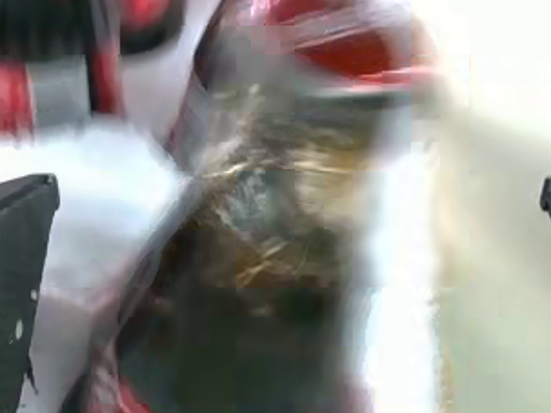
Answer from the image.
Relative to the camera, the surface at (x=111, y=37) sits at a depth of 0.22m.
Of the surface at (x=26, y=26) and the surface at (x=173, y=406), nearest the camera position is the surface at (x=173, y=406).
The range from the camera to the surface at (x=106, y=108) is 0.23m.
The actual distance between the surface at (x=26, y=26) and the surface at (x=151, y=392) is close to 0.11m.
